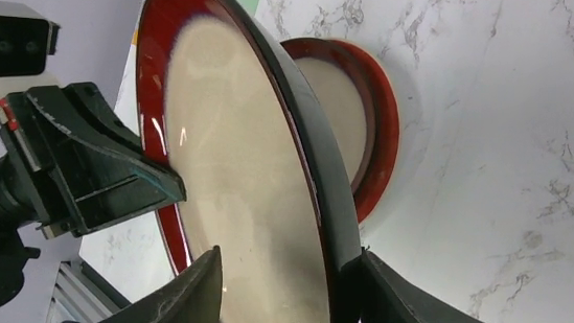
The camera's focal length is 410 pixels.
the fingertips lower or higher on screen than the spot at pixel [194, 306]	Higher.
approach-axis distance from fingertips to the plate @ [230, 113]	7 cm.
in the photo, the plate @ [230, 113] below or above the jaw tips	Above.
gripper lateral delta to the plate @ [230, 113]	3 cm left.
